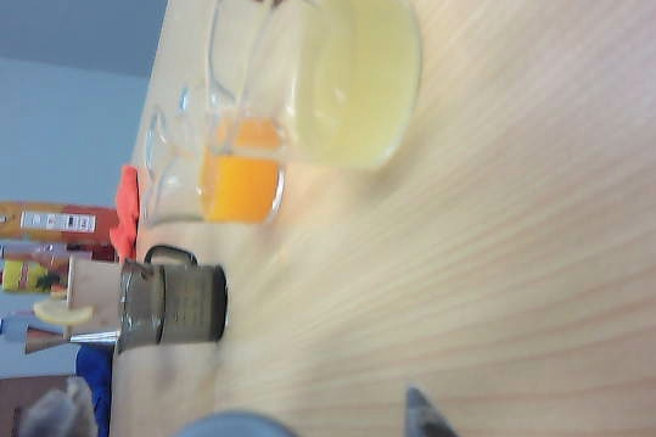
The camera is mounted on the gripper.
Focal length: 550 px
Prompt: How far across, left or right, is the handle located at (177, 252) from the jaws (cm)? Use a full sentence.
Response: The horizontal offset in the image from the tool tip to the handle located at (177, 252) is 8.1 cm left.

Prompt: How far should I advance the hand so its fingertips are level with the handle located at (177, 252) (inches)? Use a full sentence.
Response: The handle located at (177, 252) lies ahead of the gripper tips, along the gripper axis, by 9.4 in.

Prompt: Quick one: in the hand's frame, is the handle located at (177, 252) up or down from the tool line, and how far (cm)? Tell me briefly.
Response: The gripper should go 16.1 cm down.

